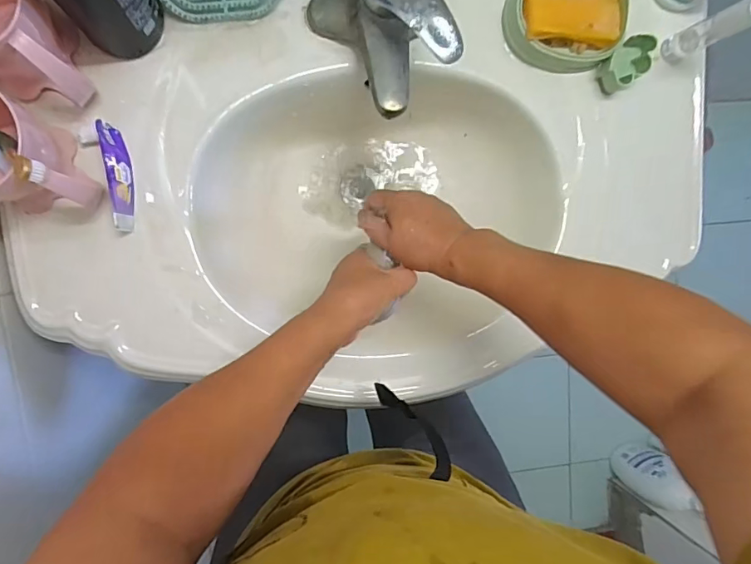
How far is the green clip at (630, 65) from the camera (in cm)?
52.4
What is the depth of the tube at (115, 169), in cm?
47.0
